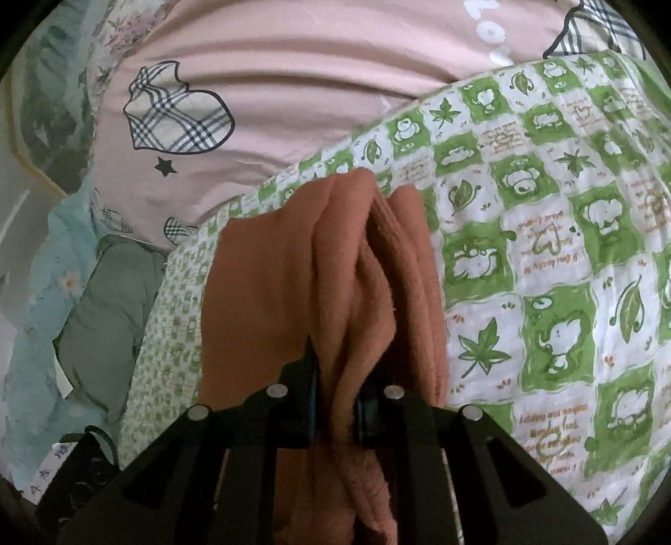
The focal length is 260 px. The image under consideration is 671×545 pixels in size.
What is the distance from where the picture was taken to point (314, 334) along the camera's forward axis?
0.103 meters

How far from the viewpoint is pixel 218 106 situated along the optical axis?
24.7 centimetres

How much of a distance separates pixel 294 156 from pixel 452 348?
29.3 cm

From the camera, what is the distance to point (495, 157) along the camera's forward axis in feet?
0.440

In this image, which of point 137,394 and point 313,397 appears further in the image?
point 137,394

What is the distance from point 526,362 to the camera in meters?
0.087

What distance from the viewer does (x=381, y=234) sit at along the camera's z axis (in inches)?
4.61

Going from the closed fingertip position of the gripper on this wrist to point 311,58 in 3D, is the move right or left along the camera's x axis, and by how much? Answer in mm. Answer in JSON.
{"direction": "left", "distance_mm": 22}

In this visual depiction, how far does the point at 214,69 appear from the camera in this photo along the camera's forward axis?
201 mm

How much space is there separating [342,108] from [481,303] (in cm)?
24.4

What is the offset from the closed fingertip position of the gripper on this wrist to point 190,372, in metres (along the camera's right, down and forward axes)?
(-0.215, 0.106, 0.197)

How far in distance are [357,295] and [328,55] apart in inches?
9.53

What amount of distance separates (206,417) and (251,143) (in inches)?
12.99

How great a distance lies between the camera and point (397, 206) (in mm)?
134

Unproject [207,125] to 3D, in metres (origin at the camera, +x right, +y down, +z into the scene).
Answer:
(-0.167, -0.202, 0.272)

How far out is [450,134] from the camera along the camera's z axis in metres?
0.171

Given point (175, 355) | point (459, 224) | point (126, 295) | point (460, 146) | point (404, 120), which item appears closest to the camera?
point (459, 224)

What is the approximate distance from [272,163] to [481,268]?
30.2 cm

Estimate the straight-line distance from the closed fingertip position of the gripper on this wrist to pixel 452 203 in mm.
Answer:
112

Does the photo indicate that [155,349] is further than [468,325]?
Yes

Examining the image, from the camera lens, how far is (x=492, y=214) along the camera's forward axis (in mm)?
122

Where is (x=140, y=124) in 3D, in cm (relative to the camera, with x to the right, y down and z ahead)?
(-29.4, -23.3, 25.9)

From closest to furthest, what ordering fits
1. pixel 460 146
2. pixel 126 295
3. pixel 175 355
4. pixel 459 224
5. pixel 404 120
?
pixel 459 224 < pixel 460 146 < pixel 404 120 < pixel 175 355 < pixel 126 295

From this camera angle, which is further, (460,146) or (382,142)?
(382,142)

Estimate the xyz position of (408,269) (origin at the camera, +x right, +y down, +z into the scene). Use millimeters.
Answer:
(31, -3, 105)

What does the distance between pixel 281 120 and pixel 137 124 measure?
0.801ft

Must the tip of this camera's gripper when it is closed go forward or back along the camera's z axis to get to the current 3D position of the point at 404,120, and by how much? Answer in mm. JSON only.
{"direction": "forward", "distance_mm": 73}
